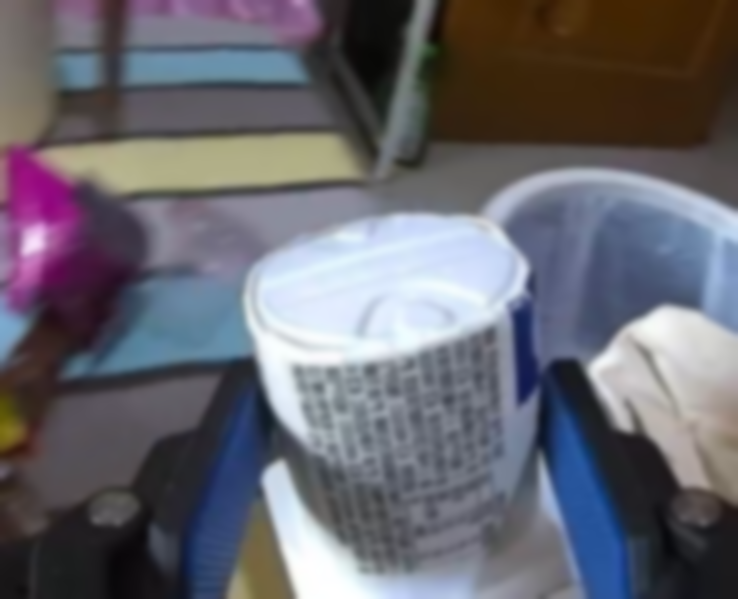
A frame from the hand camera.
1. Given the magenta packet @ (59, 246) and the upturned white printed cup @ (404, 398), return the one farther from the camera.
It's the magenta packet.
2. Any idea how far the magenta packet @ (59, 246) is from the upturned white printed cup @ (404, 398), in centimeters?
Around 15.6 cm, point to point.
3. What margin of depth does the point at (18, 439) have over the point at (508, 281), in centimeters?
9.8 cm more distance.
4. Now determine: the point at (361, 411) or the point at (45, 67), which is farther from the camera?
The point at (45, 67) is the more distant one.
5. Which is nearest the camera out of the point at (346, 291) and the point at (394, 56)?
I'd say the point at (346, 291).
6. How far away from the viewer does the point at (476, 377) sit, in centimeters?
That's 9.8 cm.
